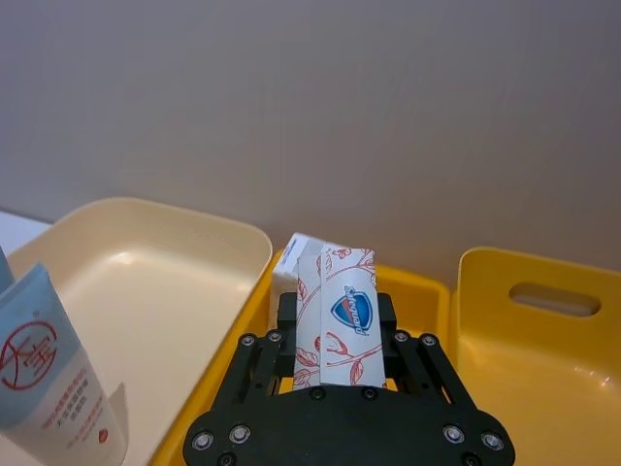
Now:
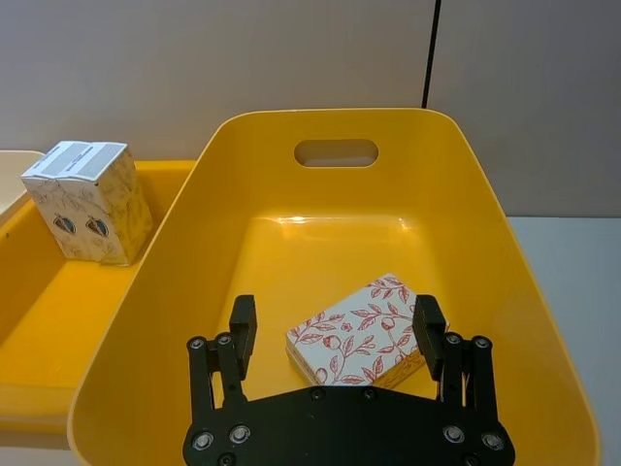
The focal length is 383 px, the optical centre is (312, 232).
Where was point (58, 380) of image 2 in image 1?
out of view
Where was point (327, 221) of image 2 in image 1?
[519, 356]
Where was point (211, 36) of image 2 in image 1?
[478, 179]
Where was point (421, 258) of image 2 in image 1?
out of view
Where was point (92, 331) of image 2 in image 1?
hidden
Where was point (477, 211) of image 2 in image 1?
out of view
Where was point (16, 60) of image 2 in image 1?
[280, 157]
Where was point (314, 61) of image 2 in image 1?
[572, 221]
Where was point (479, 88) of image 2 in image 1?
out of view
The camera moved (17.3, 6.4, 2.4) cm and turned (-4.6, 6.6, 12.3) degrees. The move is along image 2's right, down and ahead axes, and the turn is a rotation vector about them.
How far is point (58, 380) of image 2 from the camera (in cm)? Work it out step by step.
Match in image 1: out of view, so can't triangulate
Estimated depth ≈ 28.4 cm
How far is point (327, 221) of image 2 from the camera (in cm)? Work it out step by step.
Match in image 1: (519, 356)
Lens distortion: small
Corrected for the turn = (519, 356) rotated by (4.6, -6.6, -12.3) degrees = (479, 279)
Shift in x = 479 - 327 = 152 px
Pixels from centre = 479 - 312 = 167 px
Depth = (focal length * move right - pixels from centre * move ahead) / shift = (383 * 17.3 - 167 * 2.4) / 152 = (6625.9 - 400.8) / 152 = 6225.1 / 152 = 41.0 cm
